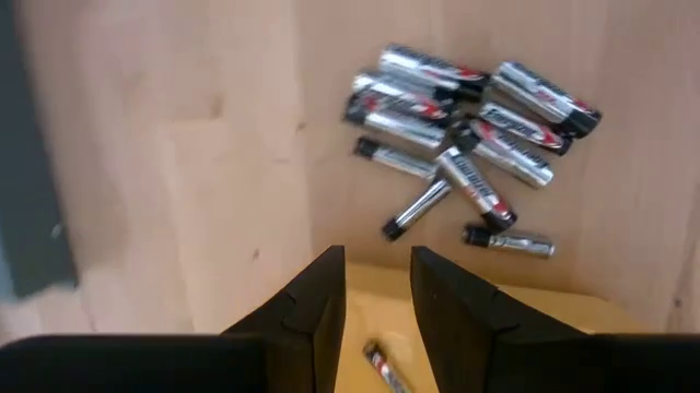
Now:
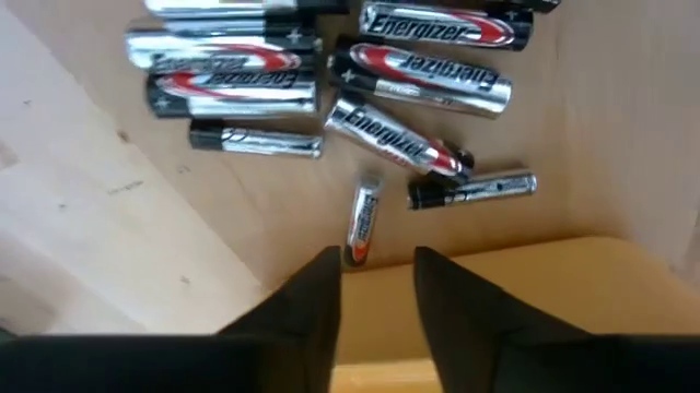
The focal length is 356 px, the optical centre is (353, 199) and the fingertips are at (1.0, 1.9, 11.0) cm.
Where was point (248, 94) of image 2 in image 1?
[402, 124]
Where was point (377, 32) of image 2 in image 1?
[489, 117]
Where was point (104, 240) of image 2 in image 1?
[227, 195]
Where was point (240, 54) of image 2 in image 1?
[412, 100]
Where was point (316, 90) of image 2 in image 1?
[442, 136]
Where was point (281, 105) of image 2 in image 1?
[418, 137]
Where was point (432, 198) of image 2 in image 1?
[481, 236]
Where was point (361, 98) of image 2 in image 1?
[465, 150]
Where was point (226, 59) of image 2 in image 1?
[403, 100]
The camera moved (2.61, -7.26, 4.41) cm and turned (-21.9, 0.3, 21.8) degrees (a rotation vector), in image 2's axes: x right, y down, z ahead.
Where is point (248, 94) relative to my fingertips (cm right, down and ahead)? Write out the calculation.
Match in image 1: (402, 124)
Lens distortion: small
Without the rotation = (402, 124) rotated by (21.9, -0.3, -21.8) degrees = (343, -52)
Disparity in y = -52 - 94 = -146 px
Pixels from centre = -52 - 199 = -251 px
Depth = (focal length * move down - pixels from centre * move ahead) / disparity = (356 * (-7.26) - (-251) * 4.41) / (-146) = (-2584.56 - (-1106.91)) / (-146) = -1477.65 / (-146) = 10.1 cm
Right of the camera = (x - centre x) * depth / focal length = (248 - 353) * 10.1 / 356 = -3.0 cm
Down from the camera = (y - centre y) * depth / focal length = (94 - 199) * 10.1 / 356 = -3.0 cm
Offset = (right, down, depth) - fingertips = (-3.0, -3.0, 10.1) - (1.0, 1.9, 11.0) = (-4.0, -4.9, -0.9) cm
Between the fingers? no
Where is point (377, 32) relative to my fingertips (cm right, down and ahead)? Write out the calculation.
Match in image 1: (489, 117)
Lens distortion: small
Without the rotation = (489, 117) rotated by (21.9, -0.3, -21.8) degrees = (438, -105)
Disparity in y = -105 - 32 = -137 px
Pixels from centre = -105 - 199 = -304 px
Depth = (focal length * move down - pixels from centre * move ahead) / disparity = (356 * (-7.26) - (-304) * 4.41) / (-137) = (-2584.56 - (-1340.64)) / (-137) = -1243.92 / (-137) = 9.1 cm
Right of the camera = (x - centre x) * depth / focal length = (377 - 353) * 9.1 / 356 = 0.6 cm
Down from the camera = (y - centre y) * depth / focal length = (32 - 199) * 9.1 / 356 = -4.3 cm
Offset = (right, down, depth) - fingertips = (0.6, -4.3, 9.1) - (1.0, 1.9, 11.0) = (-0.4, -6.2, -1.9) cm
Between the fingers? no
